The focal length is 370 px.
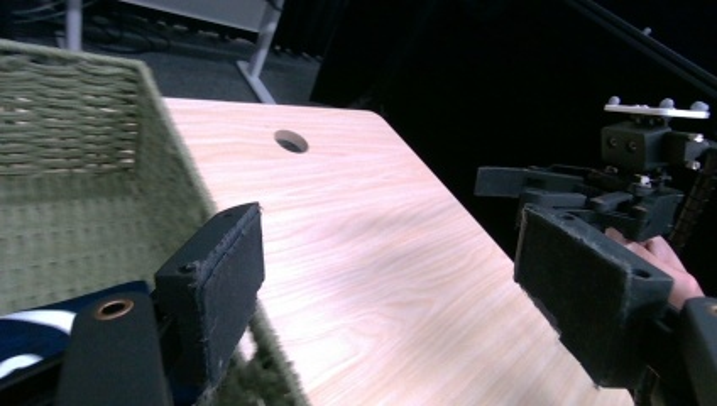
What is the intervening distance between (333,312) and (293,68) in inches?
85.83

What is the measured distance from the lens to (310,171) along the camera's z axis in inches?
19.09

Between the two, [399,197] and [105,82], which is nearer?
[105,82]

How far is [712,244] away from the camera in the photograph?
959mm

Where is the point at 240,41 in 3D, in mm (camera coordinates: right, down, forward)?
(-716, -984, 2222)

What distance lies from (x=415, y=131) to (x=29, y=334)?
5.340ft

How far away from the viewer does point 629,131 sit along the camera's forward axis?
0.261 metres

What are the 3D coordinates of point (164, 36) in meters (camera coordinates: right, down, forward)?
(-0.991, -0.854, 1.863)

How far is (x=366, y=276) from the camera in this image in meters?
0.402

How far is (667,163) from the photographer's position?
0.249 metres

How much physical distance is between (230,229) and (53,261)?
0.265 metres

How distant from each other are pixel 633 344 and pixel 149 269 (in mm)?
309

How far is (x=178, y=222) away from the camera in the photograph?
0.255 m

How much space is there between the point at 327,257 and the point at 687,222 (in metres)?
0.302

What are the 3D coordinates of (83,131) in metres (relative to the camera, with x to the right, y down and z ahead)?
(-0.219, -0.058, 0.290)

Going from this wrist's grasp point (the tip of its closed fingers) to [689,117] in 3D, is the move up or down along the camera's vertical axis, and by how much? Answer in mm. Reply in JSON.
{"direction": "up", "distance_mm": 65}

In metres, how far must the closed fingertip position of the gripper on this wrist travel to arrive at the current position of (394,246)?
0.353

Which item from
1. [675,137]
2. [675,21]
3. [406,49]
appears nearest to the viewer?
[675,137]

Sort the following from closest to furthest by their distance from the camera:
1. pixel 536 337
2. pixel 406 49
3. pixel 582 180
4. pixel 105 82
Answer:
pixel 105 82 → pixel 582 180 → pixel 536 337 → pixel 406 49

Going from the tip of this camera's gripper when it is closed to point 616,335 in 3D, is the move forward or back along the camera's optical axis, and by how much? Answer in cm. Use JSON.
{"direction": "back", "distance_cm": 4.6}

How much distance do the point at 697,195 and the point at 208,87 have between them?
184.5 cm

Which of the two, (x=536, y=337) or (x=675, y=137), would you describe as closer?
(x=675, y=137)

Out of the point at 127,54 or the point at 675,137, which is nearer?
the point at 675,137

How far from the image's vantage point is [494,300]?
48.2 cm

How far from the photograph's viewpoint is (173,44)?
184.7 cm

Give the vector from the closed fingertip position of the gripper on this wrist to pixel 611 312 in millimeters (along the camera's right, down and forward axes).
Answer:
(38, 13, -45)

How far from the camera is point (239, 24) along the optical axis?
194.8 centimetres
